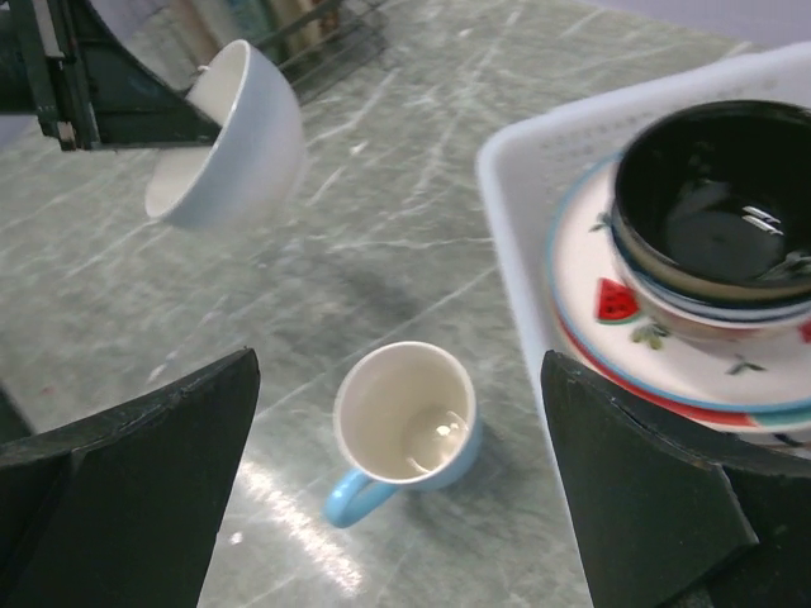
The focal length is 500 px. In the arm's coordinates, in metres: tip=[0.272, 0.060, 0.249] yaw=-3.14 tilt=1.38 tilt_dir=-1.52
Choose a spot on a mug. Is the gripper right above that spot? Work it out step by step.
Mug: at (407, 421)
Where the gripper would land: (466, 456)
Offset right in the image ≈ -0.055 m
Offset up in the image ≈ 0.044 m
Image right, in the arm's axes = (cos(yaw), sin(yaw)) = (cos(-3.14), sin(-3.14)) = (-1.000, -0.002)
Image up, in the arm's axes = (-sin(yaw), cos(yaw)) = (0.002, -1.000)
Move = offset right × image right + offset up × image up = -0.055 × (-1.000, -0.002) + 0.044 × (0.002, -1.000) = (0.055, -0.044) m
New position = tip + move = (0.272, 0.060) + (0.055, -0.044) = (0.327, 0.016) m
Length of the move = √(0.055² + (-0.044)²) = 0.070 m
Lined up (within 0.02 m)? 0.070 ≥ 0.02, so no
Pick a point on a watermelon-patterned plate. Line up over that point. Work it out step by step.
Watermelon-patterned plate: at (753, 376)
Where the gripper would land: (466, 456)
Offset right in the image ≈ 0.159 m
Offset up in the image ≈ 0.040 m
Image right, in the arm's axes = (cos(yaw), sin(yaw)) = (cos(-3.14), sin(-3.14)) = (-1.000, -0.002)
Image up, in the arm's axes = (-sin(yaw), cos(yaw)) = (0.002, -1.000)
Move = offset right × image right + offset up × image up = 0.159 × (-1.000, -0.002) + 0.040 × (0.002, -1.000) = (-0.159, -0.040) m
New position = tip + move = (0.272, 0.060) + (-0.159, -0.040) = (0.113, 0.020) m
Length of the move = √((-0.159)² + (-0.040)²) = 0.164 m
Lined up to begin with (within 0.02 m)? 0.164 ≥ 0.02, so no
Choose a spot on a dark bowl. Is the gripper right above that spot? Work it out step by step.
Dark bowl: at (714, 183)
Where the gripper would land: (466, 456)
Offset right in the image ≈ 0.146 m
Offset up in the image ≈ 0.129 m
Image right, in the arm's axes = (cos(yaw), sin(yaw)) = (cos(-3.14), sin(-3.14)) = (-1.000, -0.002)
Image up, in the arm's axes = (-sin(yaw), cos(yaw)) = (0.002, -1.000)
Move = offset right × image right + offset up × image up = 0.146 × (-1.000, -0.002) + 0.129 × (0.002, -1.000) = (-0.146, -0.129) m
New position = tip + move = (0.272, 0.060) + (-0.146, -0.129) = (0.126, -0.069) m
Length of the move = √((-0.146)² + (-0.129)²) = 0.195 m
Lined up (within 0.02 m)? 0.195 ≥ 0.02, so no
